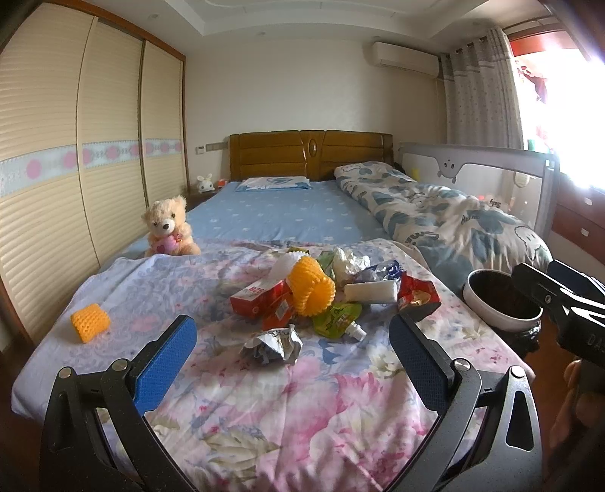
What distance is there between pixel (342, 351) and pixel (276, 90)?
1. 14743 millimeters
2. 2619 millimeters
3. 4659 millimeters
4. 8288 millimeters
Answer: 2. 2619 millimeters
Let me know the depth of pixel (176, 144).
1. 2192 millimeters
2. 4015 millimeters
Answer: 1. 2192 millimeters
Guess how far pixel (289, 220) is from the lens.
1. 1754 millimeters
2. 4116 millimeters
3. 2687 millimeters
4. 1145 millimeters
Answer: 4. 1145 millimeters
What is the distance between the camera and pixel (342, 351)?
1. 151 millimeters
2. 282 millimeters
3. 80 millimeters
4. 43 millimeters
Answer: 2. 282 millimeters
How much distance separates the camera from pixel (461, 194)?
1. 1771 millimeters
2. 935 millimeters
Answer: 2. 935 millimeters
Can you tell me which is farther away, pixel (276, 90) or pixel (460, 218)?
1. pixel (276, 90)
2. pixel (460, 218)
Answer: 1. pixel (276, 90)
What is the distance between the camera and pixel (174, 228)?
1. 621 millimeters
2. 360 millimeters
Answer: 1. 621 millimeters
